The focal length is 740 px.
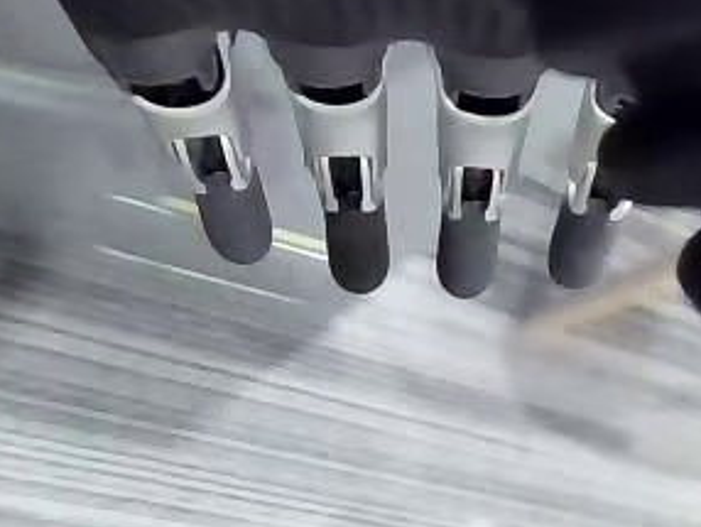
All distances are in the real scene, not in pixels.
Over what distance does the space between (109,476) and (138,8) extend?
1.599 ft

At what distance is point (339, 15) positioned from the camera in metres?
0.078

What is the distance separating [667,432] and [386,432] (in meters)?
0.268

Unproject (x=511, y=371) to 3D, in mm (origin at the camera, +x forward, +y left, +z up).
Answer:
(607, -133, -90)

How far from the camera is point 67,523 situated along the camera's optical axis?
1.663ft

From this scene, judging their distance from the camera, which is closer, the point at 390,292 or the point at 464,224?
the point at 464,224

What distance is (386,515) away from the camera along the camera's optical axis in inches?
21.65

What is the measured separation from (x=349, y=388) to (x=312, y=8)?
0.509m

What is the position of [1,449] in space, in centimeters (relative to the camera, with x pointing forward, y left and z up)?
(51.3, 21.8, -12.2)

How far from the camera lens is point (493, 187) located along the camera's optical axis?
14.4 cm

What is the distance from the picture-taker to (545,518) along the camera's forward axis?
0.576 metres

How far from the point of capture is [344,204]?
0.489ft

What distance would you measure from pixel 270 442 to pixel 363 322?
0.117 metres

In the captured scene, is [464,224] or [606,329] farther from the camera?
[606,329]

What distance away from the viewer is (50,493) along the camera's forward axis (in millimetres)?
510

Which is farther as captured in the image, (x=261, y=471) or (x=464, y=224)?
(x=261, y=471)

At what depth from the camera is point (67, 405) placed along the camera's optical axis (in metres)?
0.529

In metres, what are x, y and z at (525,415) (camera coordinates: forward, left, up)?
(0.599, -0.145, -0.127)

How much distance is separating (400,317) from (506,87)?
51.4 cm

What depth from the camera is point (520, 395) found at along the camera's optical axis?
602mm

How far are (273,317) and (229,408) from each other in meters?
0.075
